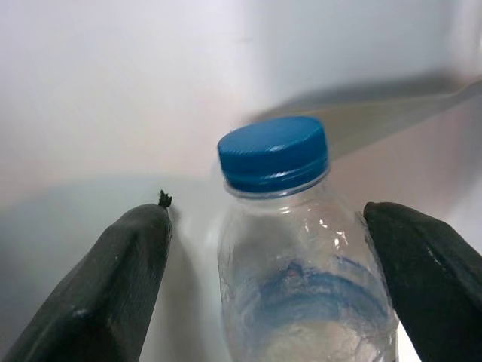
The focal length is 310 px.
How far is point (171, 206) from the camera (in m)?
0.090
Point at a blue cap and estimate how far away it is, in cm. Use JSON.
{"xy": [275, 154], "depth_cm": 7.0}
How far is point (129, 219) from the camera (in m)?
0.079
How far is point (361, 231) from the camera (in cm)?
8.7
